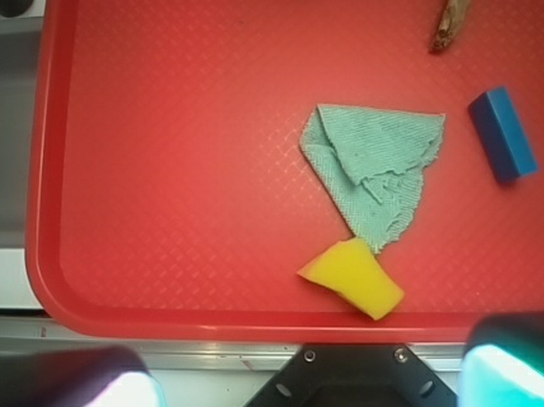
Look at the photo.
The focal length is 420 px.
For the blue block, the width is 2.8 centimeters.
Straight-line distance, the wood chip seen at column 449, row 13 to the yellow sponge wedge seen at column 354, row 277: 20.5 centimeters.
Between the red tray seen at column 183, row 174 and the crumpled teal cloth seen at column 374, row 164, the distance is 14.0 centimeters.
